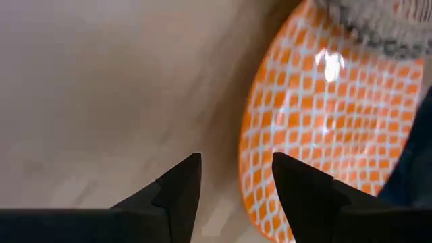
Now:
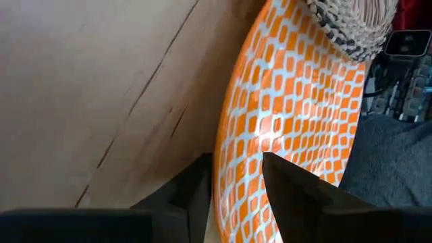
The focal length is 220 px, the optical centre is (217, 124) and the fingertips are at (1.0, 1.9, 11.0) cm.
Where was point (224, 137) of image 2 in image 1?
[248, 127]
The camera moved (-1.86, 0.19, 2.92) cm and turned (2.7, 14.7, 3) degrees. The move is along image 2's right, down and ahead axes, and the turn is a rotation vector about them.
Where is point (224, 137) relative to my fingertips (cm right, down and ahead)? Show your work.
In image 1: (248, 127)
Lens distortion: small
With the camera's turn undone = (248, 127) rotated by (-2.7, -14.7, -3) degrees = (192, 137)
Shift in x = 192 − 224 = -32 px
Pixels from centre = 192 − 217 = -25 px
Depth = (focal length × move right − pixels from centre × move ahead) / shift = (220 × (-1.86) − (-25) × 2.92) / (-32) = (-409.2 − (-73)) / (-32) = -336.2 / (-32) = 10.5 cm
Right of the camera = (x − centre x) × depth / focal length = (224 − 217) × 10.5 / 220 = 0.3 cm
Down from the camera = (y − centre y) × depth / focal length = (137 − 124) × 10.5 / 220 = 0.6 cm
From the fingertips = (right, down, depth) − fingertips = (0.3, 0.6, 10.5) − (1.0, 1.9, 11.0) = (-0.7, -1.3, -0.5) cm
Between the fingers? maybe
